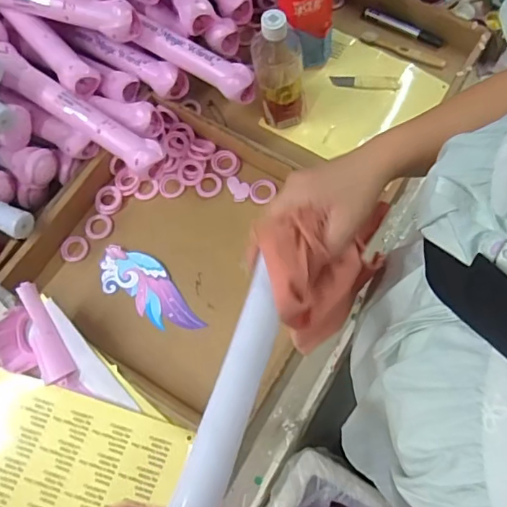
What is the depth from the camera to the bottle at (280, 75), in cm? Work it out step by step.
Opposite edges: (268, 9), (291, 126)
True span parallel to the image plane ≈ 16.0 cm
Span in pixels = √((291 − 268)² + (126 − 9)²) = 119 px
Focal length ≈ 500 px
Distance = focal length × true span / span in pixels = 500 × 16.0 / 119 = 67.2 cm
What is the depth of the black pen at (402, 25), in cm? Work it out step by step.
Opposite edges: (363, 11), (442, 43)
True span parallel to the image plane ≈ 13.6 cm
Span in pixels = √((442 − 363)² + (43 − 11)²) = 85 px
Distance = focal length × true span / span in pixels = 500 × 13.6 / 85 = 80.0 cm
